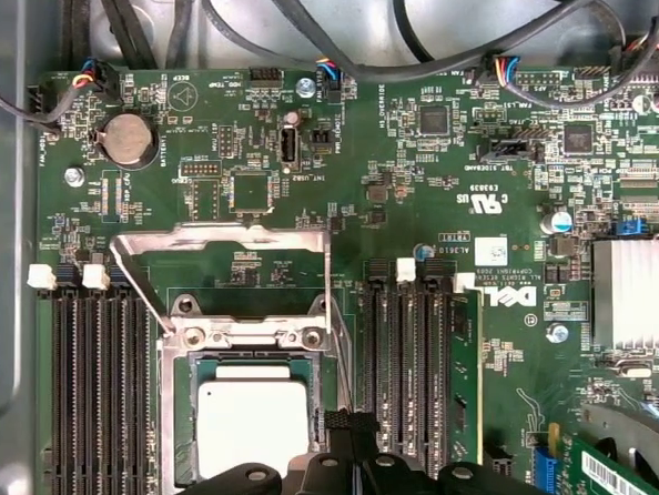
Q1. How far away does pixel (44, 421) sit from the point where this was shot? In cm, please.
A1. 17.2 centimetres.

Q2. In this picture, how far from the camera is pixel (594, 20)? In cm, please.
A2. 19.0 centimetres.

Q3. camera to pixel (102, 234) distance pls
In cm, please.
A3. 17.7 centimetres.

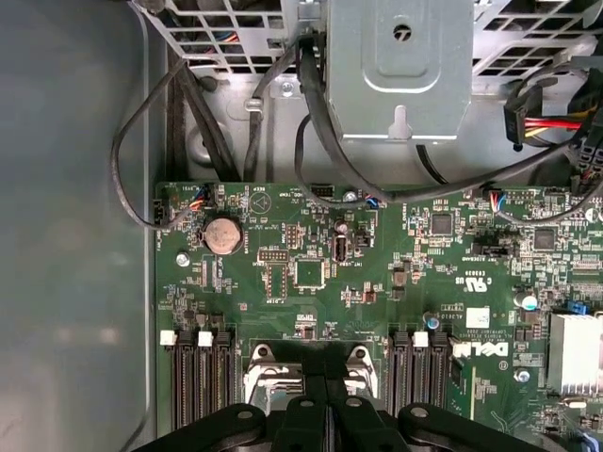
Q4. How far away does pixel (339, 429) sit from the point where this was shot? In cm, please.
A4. 10.1 centimetres.

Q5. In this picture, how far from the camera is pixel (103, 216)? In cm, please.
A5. 16.4 centimetres.

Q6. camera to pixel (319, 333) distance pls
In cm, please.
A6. 21.4 centimetres.

